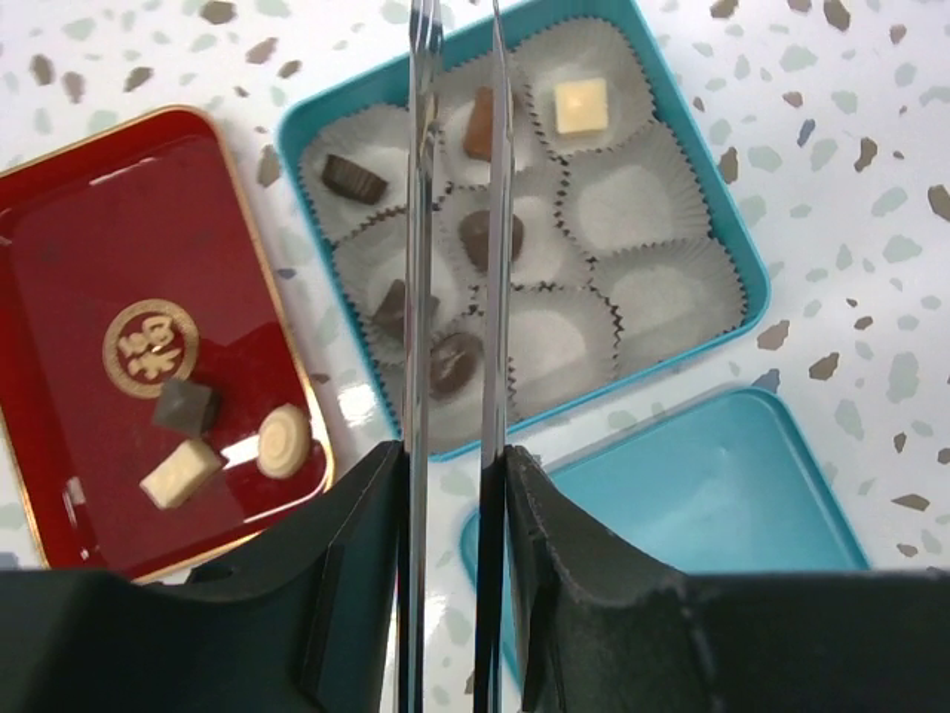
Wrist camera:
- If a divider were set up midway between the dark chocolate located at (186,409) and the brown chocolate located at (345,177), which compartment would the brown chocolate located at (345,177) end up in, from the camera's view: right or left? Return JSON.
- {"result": "right"}
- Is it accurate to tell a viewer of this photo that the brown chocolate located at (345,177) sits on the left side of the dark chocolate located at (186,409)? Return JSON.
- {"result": "no"}
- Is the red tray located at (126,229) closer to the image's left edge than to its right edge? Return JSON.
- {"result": "yes"}
